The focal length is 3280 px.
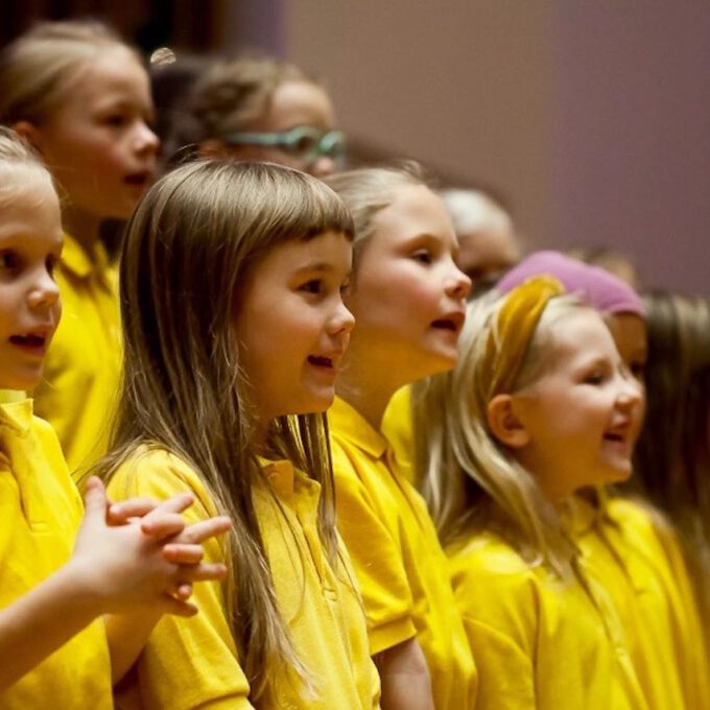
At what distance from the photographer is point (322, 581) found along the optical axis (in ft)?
12.1

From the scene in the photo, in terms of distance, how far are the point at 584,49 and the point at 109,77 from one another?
5398 millimetres

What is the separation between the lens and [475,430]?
4.95 meters

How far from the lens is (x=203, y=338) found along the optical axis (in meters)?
3.61

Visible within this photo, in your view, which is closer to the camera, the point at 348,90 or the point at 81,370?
the point at 81,370

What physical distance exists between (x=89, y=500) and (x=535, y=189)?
795cm

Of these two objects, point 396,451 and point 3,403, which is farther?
point 396,451

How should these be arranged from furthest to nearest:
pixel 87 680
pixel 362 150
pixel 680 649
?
pixel 362 150 → pixel 680 649 → pixel 87 680

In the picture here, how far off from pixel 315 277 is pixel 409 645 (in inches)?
26.2

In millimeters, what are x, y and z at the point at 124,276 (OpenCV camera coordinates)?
(-260, -89, 3699)

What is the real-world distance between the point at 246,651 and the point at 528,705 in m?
1.22

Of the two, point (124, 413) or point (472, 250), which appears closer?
point (124, 413)

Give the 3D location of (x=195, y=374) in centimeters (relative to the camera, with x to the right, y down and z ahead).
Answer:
(-17, 2, 356)

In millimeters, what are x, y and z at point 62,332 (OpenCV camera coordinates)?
(-441, -34, 4941)

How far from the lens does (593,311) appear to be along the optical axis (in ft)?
17.0

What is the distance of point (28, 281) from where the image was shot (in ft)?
10.5

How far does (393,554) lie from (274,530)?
1.92ft

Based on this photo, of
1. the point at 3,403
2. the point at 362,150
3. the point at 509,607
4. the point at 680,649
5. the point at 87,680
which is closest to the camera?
the point at 87,680

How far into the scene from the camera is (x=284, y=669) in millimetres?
3443

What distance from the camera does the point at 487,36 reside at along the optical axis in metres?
10.4

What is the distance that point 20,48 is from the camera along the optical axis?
561 cm

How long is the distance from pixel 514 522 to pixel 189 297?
1316mm

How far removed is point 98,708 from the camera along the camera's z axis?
3117 millimetres
